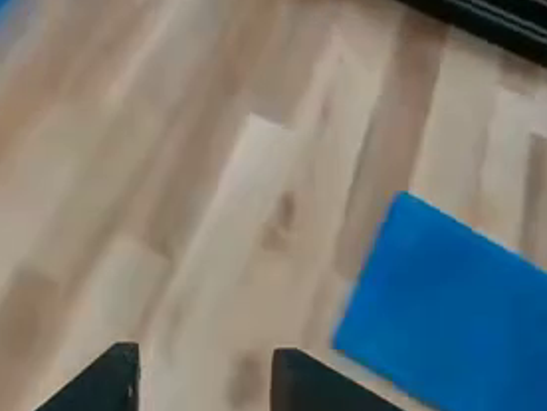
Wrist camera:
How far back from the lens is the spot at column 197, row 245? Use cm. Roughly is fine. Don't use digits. Forty-three centimetres
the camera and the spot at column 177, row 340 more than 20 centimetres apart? Yes
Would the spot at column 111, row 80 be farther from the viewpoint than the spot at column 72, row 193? Yes
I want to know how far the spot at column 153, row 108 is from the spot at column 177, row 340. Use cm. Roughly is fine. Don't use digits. Nineteen centimetres
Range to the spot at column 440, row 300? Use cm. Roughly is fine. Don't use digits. Forty-seven centimetres
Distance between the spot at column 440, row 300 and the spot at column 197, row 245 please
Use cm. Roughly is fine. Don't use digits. Seventeen centimetres
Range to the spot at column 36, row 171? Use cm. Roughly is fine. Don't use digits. Forty-two centimetres
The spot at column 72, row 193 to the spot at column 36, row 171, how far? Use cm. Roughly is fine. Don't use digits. Three centimetres
